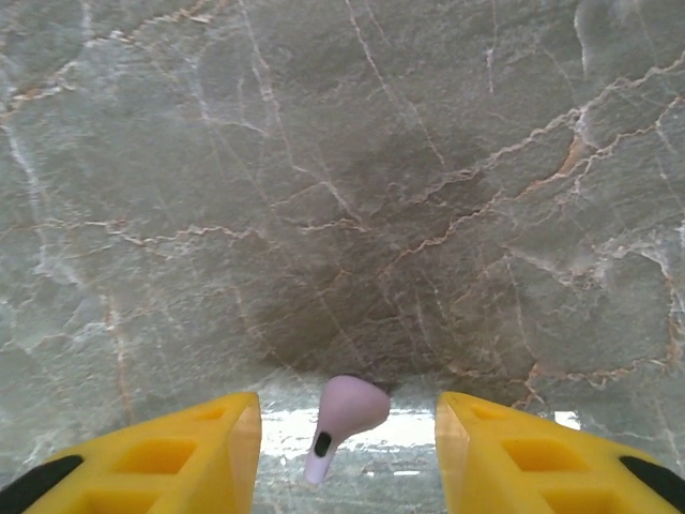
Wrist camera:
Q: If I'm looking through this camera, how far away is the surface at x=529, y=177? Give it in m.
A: 0.090 meters.
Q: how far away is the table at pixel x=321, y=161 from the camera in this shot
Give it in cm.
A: 9.7 centimeters.
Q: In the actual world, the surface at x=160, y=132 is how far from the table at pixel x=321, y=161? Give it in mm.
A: 41 millimeters.
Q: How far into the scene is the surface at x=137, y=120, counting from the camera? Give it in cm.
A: 10.2 centimeters.
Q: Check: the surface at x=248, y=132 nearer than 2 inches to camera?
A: No.
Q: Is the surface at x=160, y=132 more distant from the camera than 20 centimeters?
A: No.
